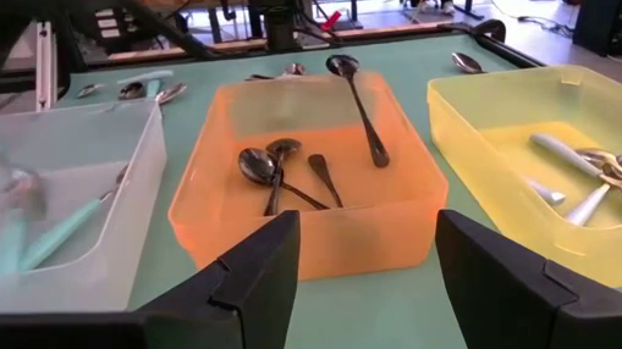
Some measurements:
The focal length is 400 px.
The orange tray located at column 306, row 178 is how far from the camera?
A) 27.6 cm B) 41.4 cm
B) 41.4 cm
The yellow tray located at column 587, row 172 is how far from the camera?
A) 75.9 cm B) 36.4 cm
B) 36.4 cm
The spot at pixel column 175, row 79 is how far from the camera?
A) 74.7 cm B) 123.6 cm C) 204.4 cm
A) 74.7 cm
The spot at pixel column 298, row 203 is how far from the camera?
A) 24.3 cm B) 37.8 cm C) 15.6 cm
B) 37.8 cm
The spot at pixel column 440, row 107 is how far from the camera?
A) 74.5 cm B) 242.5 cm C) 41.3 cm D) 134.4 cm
C) 41.3 cm
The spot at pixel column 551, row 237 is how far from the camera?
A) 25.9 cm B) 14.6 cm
A) 25.9 cm
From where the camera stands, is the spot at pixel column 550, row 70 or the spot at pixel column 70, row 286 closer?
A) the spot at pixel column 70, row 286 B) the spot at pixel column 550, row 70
A) the spot at pixel column 70, row 286
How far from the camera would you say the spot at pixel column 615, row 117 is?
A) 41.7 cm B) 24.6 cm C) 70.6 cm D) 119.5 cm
A) 41.7 cm
